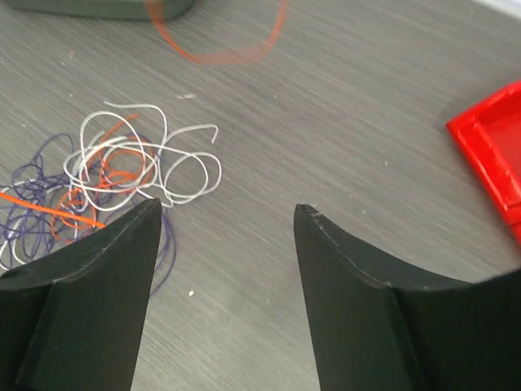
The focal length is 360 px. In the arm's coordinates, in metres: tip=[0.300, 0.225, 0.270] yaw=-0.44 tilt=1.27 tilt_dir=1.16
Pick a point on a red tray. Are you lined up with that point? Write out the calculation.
Red tray: at (482, 127)
Spot straight below the gripper: (253, 277)
Gap right in the picture ~ 0.238 m
Gap up in the picture ~ 0.140 m
Picture right, in the arm's axes = (cos(yaw), sin(yaw)) = (cos(-0.44), sin(-0.44)) = (0.905, -0.426)
Picture up, in the arm's axes = (-sin(yaw), cos(yaw)) = (0.426, 0.905)
Move = gap right * picture right + gap up * picture up = 0.238 * (0.905, -0.426) + 0.140 * (0.426, 0.905) = (0.275, 0.025) m
Target = tip + move = (0.300, 0.225) + (0.275, 0.025) = (0.575, 0.250) m
Distance to move = sqrt(0.275**2 + 0.025**2) = 0.276 m
Lined up (within 0.02 m)? 0.276 >= 0.02, so no
